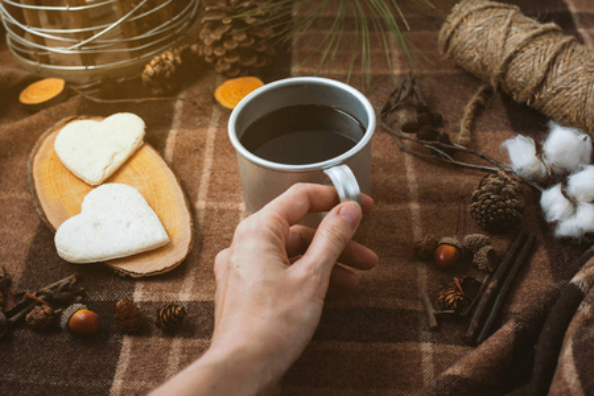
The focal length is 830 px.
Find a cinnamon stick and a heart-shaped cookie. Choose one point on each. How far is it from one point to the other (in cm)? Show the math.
Cinnamon stick: pixel (493, 288), depth ≈ 48.9 cm
Heart-shaped cookie: pixel (110, 226), depth ≈ 52.6 cm
Gap across the image ≈ 23.5 cm
Depth gap = 52.6 - 48.9 = 3.7 cm
Total distance = √(gap across the image² + depth gap²) = √(23.5² + 3.7²) = 23.8 cm
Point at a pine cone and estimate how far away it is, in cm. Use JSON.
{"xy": [498, 202], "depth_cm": 51.5}
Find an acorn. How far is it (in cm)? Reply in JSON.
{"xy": [81, 320], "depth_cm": 48.4}
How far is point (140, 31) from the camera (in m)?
0.657
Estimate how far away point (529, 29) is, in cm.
59.7
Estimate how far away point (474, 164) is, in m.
0.572
